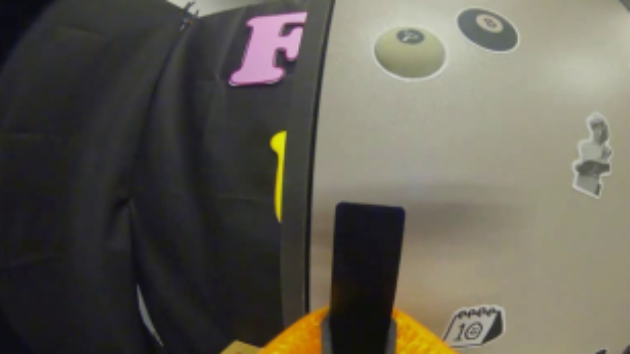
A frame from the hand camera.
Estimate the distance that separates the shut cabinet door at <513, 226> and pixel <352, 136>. 4.3 inches
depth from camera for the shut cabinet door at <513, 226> 4.5 inches
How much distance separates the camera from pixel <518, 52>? 4.5 inches
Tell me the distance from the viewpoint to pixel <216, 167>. 28.8 inches
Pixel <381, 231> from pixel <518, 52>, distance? 6.2 inches
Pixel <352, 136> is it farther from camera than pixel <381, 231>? yep
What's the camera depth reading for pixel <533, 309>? 4.1 inches
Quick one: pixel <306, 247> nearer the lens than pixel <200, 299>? yep
